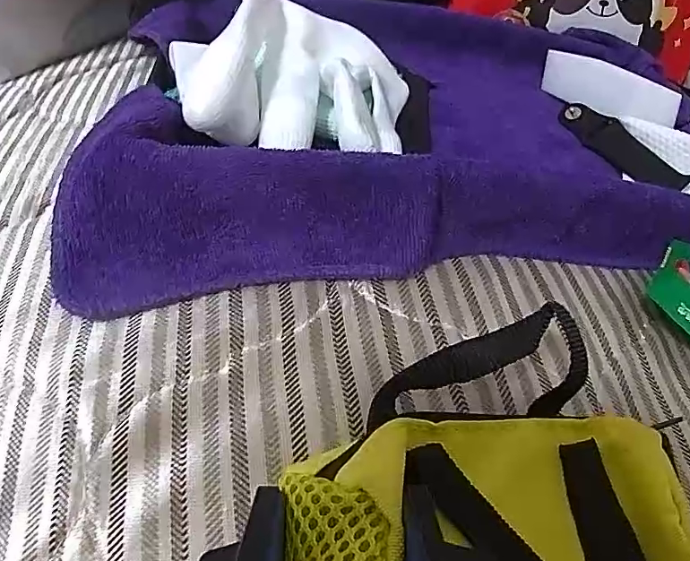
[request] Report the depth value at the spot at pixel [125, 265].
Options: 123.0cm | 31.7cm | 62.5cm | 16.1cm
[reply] 16.1cm
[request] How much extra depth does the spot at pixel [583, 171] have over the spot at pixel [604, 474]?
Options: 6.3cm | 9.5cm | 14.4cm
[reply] 14.4cm
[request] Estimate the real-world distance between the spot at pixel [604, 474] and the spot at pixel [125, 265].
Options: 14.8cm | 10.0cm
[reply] 14.8cm
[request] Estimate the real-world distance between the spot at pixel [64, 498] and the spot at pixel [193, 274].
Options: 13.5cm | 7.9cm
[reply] 7.9cm
